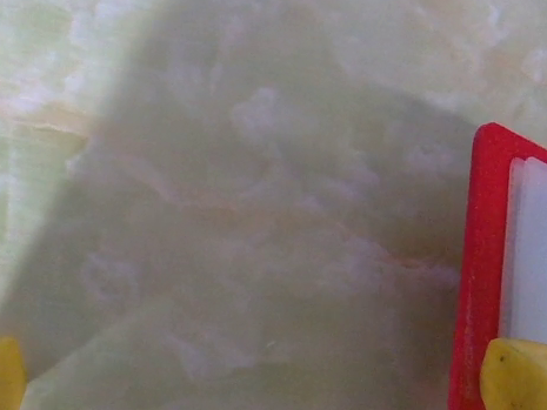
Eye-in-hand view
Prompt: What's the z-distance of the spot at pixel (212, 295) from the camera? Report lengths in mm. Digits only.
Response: 108

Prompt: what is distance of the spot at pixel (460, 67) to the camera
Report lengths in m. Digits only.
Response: 0.137

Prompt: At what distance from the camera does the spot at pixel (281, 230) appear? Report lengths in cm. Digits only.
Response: 11.5

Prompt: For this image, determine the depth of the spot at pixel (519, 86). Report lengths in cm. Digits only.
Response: 14.3

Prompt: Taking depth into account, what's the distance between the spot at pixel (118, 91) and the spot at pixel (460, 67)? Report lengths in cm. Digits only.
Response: 9.7

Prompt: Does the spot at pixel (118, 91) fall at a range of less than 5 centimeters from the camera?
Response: no

